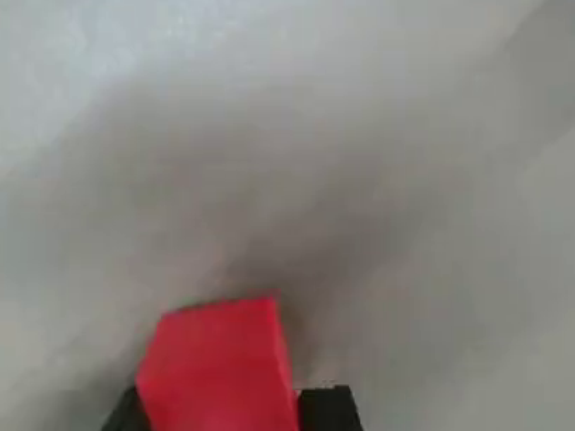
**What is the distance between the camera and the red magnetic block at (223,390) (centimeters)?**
11.8cm

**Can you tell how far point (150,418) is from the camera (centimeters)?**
11.9cm

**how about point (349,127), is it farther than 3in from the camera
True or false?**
true

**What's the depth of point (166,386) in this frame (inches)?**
4.6in

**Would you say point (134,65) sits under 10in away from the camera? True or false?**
true

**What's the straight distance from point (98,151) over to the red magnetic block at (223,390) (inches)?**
3.1in

